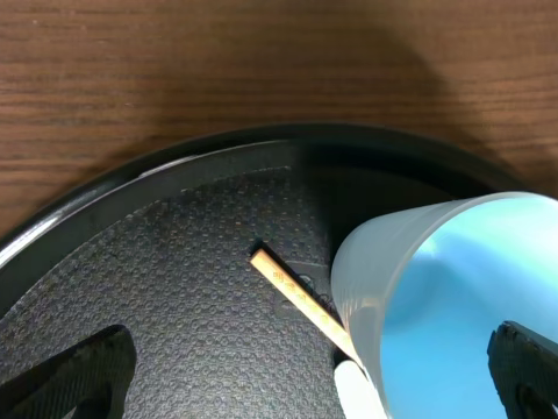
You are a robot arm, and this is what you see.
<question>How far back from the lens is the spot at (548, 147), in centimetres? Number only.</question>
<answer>18.9</answer>
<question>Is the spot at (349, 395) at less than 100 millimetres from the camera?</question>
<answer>No</answer>
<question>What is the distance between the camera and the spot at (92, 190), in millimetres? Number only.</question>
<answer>144</answer>
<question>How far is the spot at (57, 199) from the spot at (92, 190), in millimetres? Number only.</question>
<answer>12</answer>
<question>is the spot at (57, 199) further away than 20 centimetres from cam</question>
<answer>No</answer>
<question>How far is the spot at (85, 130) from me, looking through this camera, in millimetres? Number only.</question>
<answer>162</answer>
